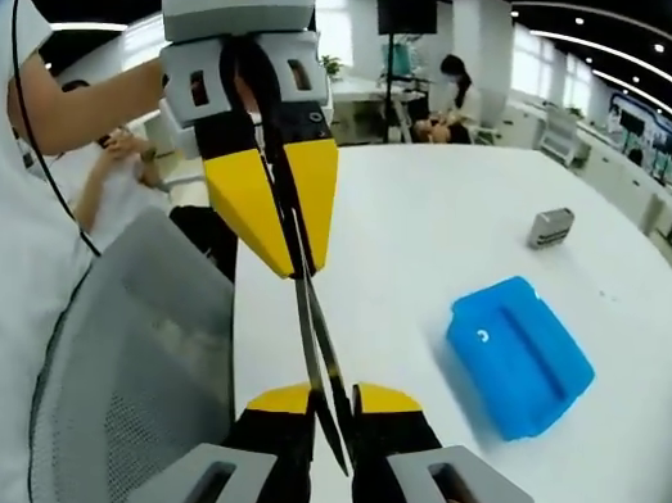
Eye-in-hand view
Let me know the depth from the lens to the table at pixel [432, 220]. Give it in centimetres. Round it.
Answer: 47 cm.
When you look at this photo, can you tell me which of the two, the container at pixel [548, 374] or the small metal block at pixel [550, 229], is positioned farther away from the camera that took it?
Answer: The small metal block.
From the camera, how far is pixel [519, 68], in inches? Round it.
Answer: 129 in.
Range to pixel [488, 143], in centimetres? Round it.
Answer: 192 cm.
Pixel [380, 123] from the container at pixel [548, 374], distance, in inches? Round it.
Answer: 99 in.
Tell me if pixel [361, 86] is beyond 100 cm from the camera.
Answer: Yes.
